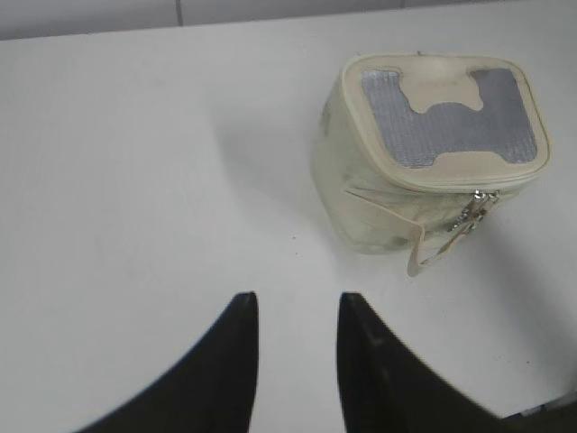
Compare the depth of the bag at [361, 199] and pixel [96, 29]; which is closer to the camera? Of pixel [96, 29] and the bag at [361, 199], the one nearer the lens is the bag at [361, 199].
Could you work out the distance between pixel [251, 111] and the bag at [361, 199], in meters? In the real scene, pixel [251, 111] and the bag at [361, 199] are separated by 0.224 m, point to point.
Which lies at a shorter distance from the camera: pixel [439, 95] or pixel [182, 365]? For pixel [439, 95] versus pixel [182, 365], closer to the camera is pixel [182, 365].
